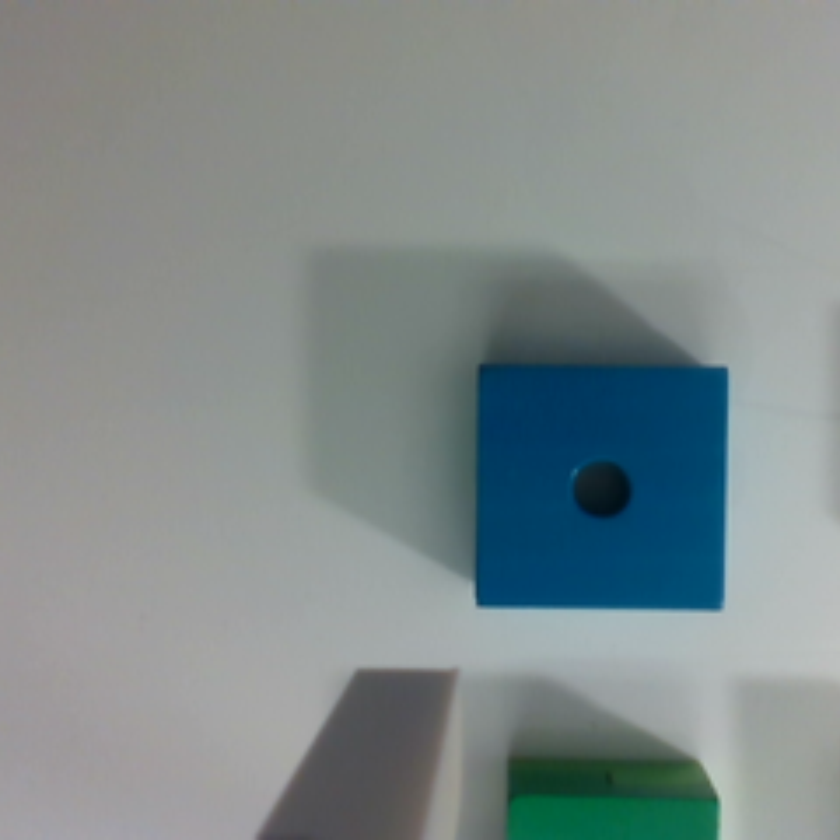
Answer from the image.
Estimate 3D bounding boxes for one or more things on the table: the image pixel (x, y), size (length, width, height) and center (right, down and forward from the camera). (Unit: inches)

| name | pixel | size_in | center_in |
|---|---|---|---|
| blue block | [600, 488] | [2.7, 2.6, 1.2] | [2.1, 0.7, 12.2] |

